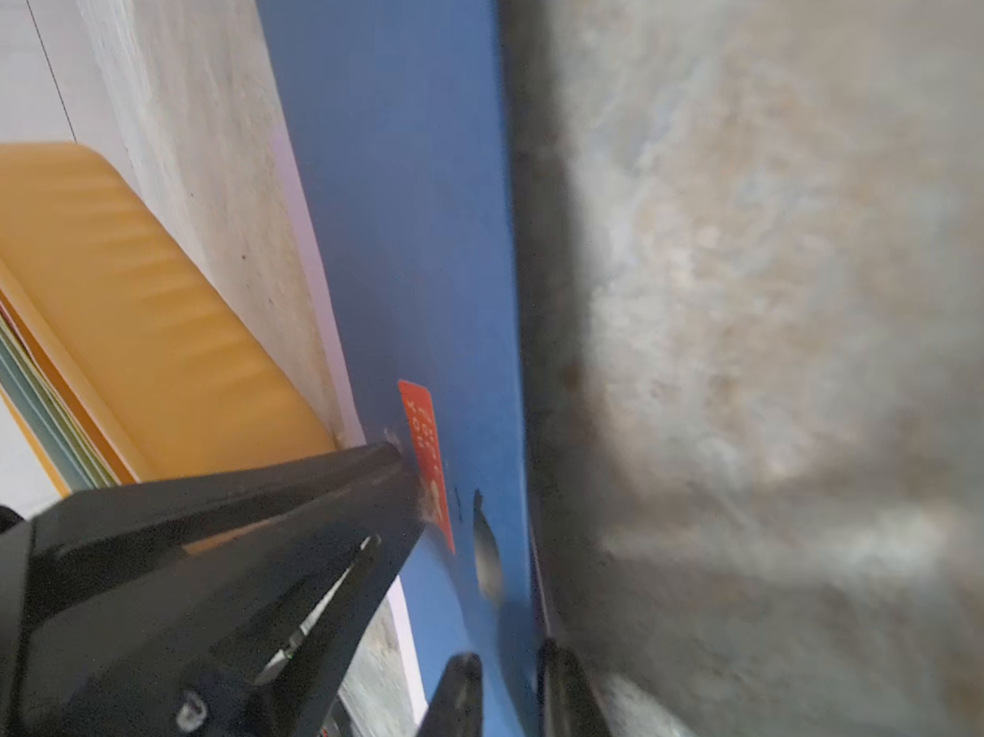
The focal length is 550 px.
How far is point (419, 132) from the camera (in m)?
0.089
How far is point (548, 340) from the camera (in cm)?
8.7
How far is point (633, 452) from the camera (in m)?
0.079
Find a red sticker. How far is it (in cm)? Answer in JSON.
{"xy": [414, 396], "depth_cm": 13.3}
